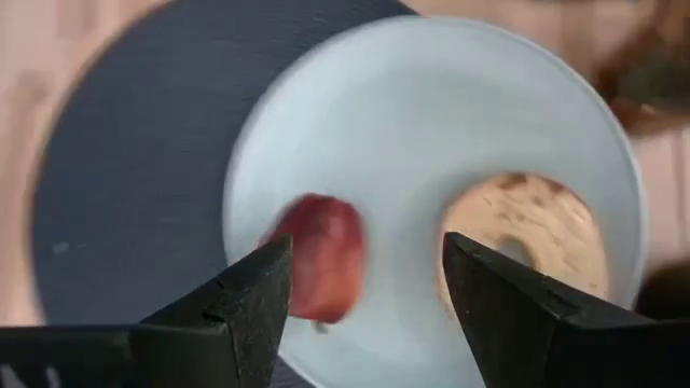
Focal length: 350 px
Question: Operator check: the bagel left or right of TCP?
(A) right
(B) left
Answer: A

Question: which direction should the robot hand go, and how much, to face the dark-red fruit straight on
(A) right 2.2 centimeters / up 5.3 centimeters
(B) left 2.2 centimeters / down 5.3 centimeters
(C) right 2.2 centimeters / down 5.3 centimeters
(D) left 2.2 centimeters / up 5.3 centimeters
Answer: B

